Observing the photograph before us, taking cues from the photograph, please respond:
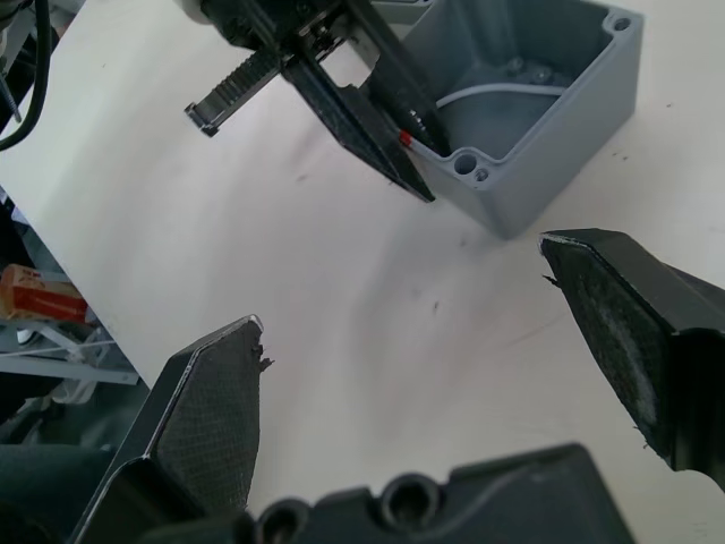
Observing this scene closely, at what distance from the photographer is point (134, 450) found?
0.207ft

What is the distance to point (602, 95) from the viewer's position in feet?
0.471

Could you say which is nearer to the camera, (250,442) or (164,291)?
(250,442)

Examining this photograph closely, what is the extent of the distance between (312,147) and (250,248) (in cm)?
6.3

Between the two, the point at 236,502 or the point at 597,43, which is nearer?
the point at 236,502

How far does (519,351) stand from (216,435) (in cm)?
11.4

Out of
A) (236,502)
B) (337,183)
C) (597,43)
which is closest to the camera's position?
(236,502)

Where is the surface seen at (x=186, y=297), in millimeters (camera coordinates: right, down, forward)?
(-89, 14, 226)

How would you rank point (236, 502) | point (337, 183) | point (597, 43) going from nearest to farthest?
point (236, 502), point (597, 43), point (337, 183)

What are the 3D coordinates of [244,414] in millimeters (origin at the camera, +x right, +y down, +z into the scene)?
(-24, 29, 90)

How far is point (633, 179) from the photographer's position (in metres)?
0.167

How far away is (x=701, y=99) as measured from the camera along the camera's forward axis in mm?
171

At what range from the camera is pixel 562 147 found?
0.148m

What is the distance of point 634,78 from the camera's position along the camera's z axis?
0.502ft

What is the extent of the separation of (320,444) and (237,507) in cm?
9.4

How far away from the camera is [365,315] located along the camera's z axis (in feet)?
0.603

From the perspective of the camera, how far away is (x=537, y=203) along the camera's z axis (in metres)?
0.163

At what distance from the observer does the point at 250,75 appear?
0.159 m

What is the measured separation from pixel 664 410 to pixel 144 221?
10.61 inches

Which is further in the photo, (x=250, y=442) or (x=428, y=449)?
(x=428, y=449)

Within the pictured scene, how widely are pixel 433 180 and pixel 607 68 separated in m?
0.066

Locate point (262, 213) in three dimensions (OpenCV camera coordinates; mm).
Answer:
(-52, -29, 231)
